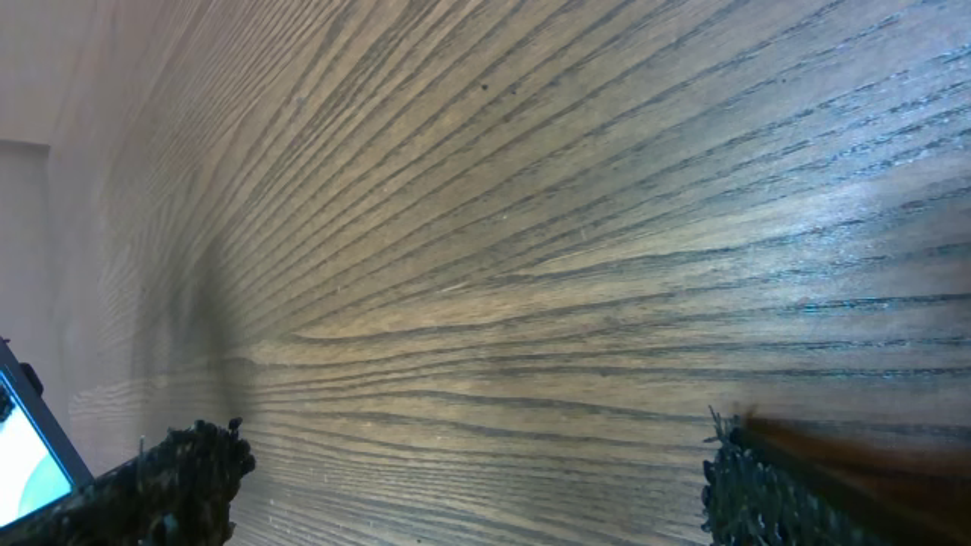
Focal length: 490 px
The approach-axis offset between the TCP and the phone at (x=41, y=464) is 3.3 inches.
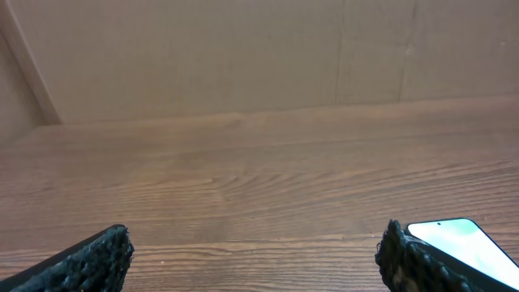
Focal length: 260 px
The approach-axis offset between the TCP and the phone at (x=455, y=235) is 5.2 inches.
